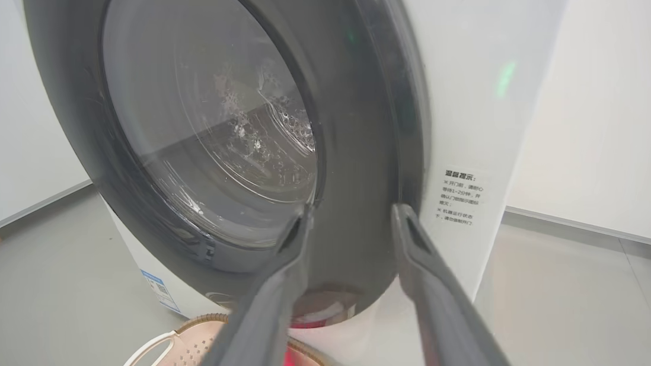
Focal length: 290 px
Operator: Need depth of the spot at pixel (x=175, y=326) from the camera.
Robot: About 61.1 cm
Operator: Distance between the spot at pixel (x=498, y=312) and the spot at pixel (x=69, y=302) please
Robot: About 96.2 cm
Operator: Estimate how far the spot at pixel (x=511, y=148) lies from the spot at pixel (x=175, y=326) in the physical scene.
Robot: About 68.5 cm
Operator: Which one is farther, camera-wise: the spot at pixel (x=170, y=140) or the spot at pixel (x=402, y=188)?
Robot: The spot at pixel (x=170, y=140)
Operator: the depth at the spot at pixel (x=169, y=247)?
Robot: About 39.8 cm
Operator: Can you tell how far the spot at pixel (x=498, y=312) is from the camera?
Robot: About 60.5 cm
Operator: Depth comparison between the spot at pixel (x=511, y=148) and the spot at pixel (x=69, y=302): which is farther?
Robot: The spot at pixel (x=69, y=302)
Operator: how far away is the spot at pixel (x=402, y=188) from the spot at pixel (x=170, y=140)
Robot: About 33.3 cm
